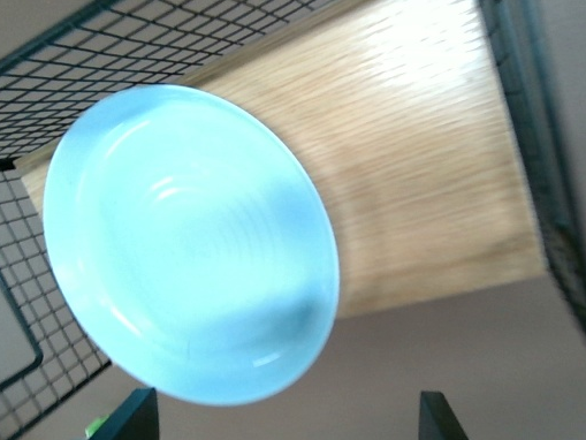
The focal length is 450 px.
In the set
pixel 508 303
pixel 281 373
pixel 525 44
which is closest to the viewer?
pixel 525 44

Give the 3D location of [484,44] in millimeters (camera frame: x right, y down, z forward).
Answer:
(83, -77, 192)

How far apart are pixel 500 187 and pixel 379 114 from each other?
66 millimetres

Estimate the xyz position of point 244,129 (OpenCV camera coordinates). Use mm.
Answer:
(-24, -46, 232)

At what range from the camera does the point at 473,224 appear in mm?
211

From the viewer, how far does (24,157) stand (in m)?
0.302

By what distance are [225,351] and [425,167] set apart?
6.32 inches

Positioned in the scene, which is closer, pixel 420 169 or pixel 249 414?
pixel 420 169

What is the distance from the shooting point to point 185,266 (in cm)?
27.0

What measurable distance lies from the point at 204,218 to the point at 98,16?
0.418 ft

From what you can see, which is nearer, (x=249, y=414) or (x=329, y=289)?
(x=329, y=289)

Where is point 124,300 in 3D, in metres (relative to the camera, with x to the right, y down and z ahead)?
(-0.106, 0.051, 0.288)

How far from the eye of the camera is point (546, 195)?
0.158 metres

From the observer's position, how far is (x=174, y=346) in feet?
0.934

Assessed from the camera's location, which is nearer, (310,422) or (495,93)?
(495,93)

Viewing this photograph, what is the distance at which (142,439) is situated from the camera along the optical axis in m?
0.137

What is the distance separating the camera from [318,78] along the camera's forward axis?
220 mm

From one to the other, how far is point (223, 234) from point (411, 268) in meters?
0.106

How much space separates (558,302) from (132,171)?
0.341 meters

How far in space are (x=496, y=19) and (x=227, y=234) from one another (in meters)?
0.168

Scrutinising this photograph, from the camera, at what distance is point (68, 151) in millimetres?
262

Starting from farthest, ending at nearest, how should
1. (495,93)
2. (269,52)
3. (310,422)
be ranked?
(310,422), (269,52), (495,93)

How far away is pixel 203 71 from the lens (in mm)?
240
